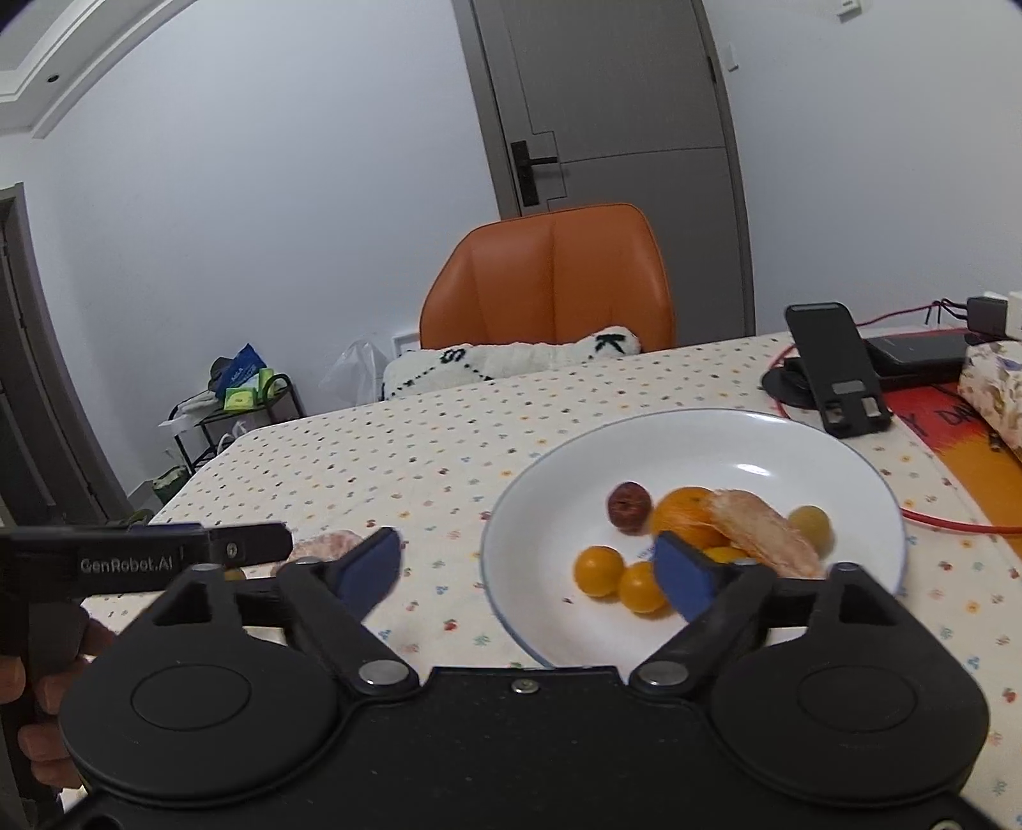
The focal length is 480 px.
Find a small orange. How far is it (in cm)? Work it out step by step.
Location: (598, 565)
Opposite edges: (587, 595), (607, 546)
Apparent size = sqrt((607 - 587)^2 + (595 - 546)^2) = 53 px
True size ≈ 2.5 cm
Distance = focal length * true size / apparent size = 480 * 2.5 / 53 = 22.6 cm
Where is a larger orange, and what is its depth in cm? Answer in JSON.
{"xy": [683, 511], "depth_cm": 21.2}
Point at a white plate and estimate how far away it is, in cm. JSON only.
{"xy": [551, 511], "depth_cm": 27.0}
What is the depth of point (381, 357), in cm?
167.4
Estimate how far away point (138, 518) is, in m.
1.96
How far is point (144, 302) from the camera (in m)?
1.71
